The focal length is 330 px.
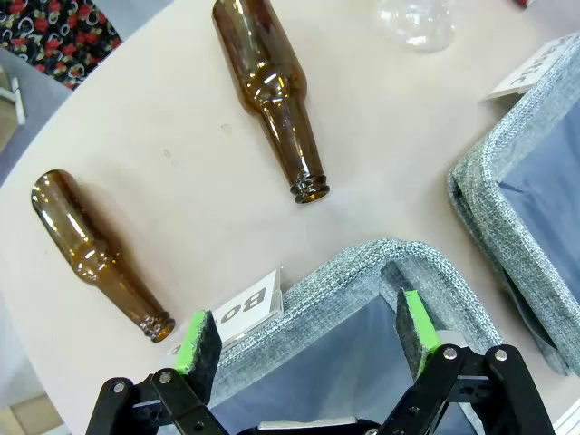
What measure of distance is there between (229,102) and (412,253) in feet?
0.671

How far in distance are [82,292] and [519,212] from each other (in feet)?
1.351

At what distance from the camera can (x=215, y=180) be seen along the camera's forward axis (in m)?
0.272

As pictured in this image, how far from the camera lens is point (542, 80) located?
0.537 ft

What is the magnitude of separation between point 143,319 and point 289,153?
16.8 cm

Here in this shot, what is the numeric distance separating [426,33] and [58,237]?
38.5 cm

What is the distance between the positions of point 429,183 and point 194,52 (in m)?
0.254

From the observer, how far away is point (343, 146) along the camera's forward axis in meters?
0.258

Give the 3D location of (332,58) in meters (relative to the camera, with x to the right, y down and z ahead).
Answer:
(0.037, -0.146, 0.268)

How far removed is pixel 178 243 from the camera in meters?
0.272

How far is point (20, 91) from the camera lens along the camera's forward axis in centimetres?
141.1

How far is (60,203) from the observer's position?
0.803 feet

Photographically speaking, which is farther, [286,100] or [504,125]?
[286,100]

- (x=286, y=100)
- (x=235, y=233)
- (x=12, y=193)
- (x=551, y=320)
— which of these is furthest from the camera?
(x=12, y=193)

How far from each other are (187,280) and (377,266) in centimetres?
16.4

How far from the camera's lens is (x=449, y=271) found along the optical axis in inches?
6.34

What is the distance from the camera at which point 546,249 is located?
8.47 inches

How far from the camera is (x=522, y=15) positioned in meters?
0.242

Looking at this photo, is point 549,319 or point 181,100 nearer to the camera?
point 549,319

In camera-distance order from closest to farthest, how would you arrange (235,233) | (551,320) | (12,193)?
(551,320) < (235,233) < (12,193)

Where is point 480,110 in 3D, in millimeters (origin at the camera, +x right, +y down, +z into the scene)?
(166, -98, 243)

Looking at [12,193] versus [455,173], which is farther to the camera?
[12,193]

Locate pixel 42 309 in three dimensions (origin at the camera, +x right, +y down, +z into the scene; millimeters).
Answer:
(-286, 100, 292)
